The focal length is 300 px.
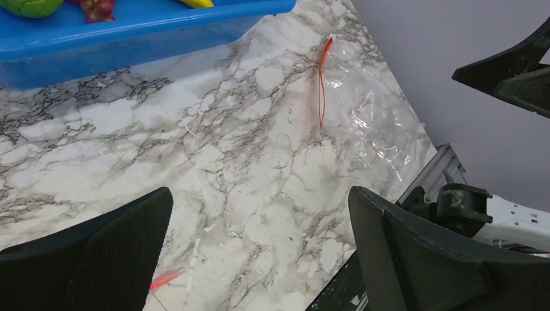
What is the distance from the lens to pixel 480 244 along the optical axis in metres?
0.08

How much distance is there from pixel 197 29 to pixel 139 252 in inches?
13.15

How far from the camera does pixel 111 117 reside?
365 millimetres

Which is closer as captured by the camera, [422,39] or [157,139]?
[157,139]

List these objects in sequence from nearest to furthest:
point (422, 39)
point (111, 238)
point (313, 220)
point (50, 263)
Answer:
point (50, 263) < point (111, 238) < point (313, 220) < point (422, 39)

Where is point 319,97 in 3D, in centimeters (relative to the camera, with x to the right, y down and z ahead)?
(8.6, -11.2, 58.6)

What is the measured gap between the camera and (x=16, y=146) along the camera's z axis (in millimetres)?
305

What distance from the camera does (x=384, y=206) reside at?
0.11 meters

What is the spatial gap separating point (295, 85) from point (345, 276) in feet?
1.11

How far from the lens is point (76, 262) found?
0.08 metres

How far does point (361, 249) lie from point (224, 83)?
39.1 cm

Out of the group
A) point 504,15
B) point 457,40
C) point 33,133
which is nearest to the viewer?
point 33,133

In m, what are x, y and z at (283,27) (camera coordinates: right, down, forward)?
(0.016, -0.249, 0.590)

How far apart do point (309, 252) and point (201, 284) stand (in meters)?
0.17

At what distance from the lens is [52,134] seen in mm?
326

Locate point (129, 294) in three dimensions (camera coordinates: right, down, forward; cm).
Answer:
(-5.0, 4.8, 10.5)

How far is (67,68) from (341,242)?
447 mm

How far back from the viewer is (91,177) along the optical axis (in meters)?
0.33

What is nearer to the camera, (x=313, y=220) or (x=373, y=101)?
(x=313, y=220)

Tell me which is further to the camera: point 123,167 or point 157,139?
point 157,139

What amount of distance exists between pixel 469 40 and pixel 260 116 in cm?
52.1

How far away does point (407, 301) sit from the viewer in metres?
0.09

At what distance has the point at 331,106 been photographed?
1.961 ft
